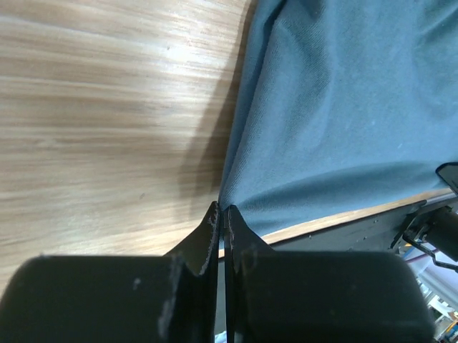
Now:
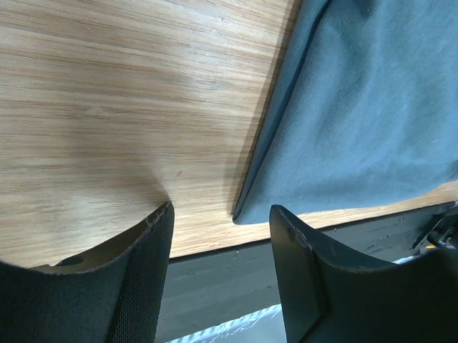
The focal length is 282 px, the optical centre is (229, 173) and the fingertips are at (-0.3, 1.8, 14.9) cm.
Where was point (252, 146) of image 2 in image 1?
[214, 164]
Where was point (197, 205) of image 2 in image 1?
[164, 225]
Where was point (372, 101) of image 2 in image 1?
[337, 112]
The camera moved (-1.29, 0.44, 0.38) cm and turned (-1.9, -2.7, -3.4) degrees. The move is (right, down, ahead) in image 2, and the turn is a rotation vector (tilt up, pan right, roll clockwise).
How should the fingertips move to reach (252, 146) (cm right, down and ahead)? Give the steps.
In image 1: (214, 164)
Lens distortion: small
Corrected for the turn = (214, 164) rotated by (1.9, 2.7, 3.4) degrees = (228, 154)
Shift in x = 228 - 252 = -24 px
Pixels from centre = 228 - 229 = -1 px
Depth = (focal length · move right - pixels from centre · move ahead) / shift = (282 · (-1.29) - (-1) · 0.38) / (-24) = (-363.78 - (-0.38)) / (-24) = -363.4 / (-24) = 15.1 cm
Right of the camera = (x - centre x) · depth / focal length = (252 - 229) · 15.1 / 282 = 1.2 cm
Down from the camera = (y - centre y) · depth / focal length = (146 - 173) · 15.1 / 282 = -1.4 cm
Offset = (right, down, depth) - fingertips = (1.2, -1.4, 15.1) - (-0.3, 1.8, 14.9) = (1.5, -3.2, 0.2) cm
If I closed now, would that point be between the fingertips? no
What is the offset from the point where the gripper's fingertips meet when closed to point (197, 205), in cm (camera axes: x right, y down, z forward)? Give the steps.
In image 1: (164, 225)
Lens distortion: small
Corrected for the turn = (164, 225) rotated by (1.9, 2.7, 3.4) degrees = (176, 211)
Shift in x = 176 - 197 = -21 px
Pixels from centre = 176 - 229 = -53 px
Depth = (focal length · move right - pixels from centre · move ahead) / shift = (282 · (-1.29) - (-53) · 0.38) / (-21) = (-363.78 - (-20.14)) / (-21) = -343.64 / (-21) = 16.4 cm
Right of the camera = (x - centre x) · depth / focal length = (197 - 229) · 16.4 / 282 = -1.9 cm
Down from the camera = (y - centre y) · depth / focal length = (205 - 173) · 16.4 / 282 = 1.9 cm
Offset = (right, down, depth) - fingertips = (-1.9, 1.9, 16.4) - (-0.3, 1.8, 14.9) = (-1.6, 0.1, 1.5) cm
If I closed now, would that point be between the fingertips? maybe
